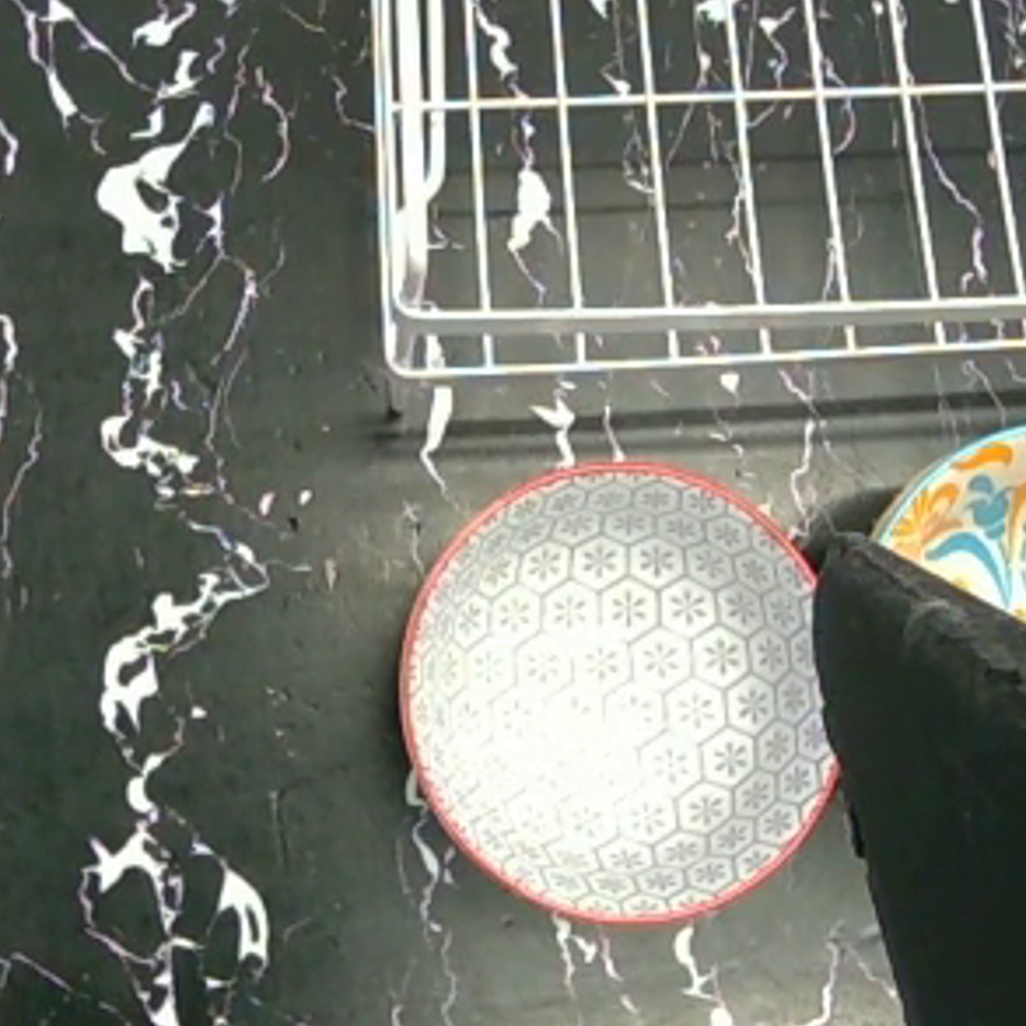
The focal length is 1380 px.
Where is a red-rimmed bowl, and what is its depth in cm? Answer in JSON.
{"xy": [604, 677], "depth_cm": 38.4}
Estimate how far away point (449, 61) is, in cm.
45.8
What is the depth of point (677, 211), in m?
0.45
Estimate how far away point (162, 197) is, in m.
0.44
